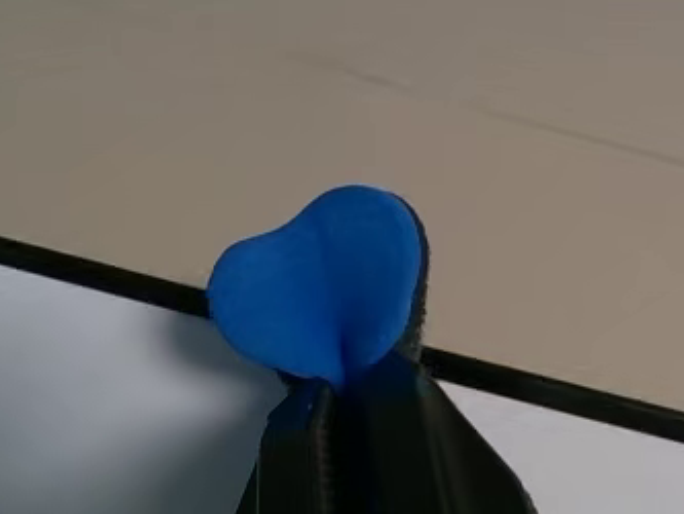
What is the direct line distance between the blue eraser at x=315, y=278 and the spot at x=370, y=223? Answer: about 0.5 inches
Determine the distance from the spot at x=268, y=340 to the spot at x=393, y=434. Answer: about 1.3 inches
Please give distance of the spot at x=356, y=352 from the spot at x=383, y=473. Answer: about 1.1 inches
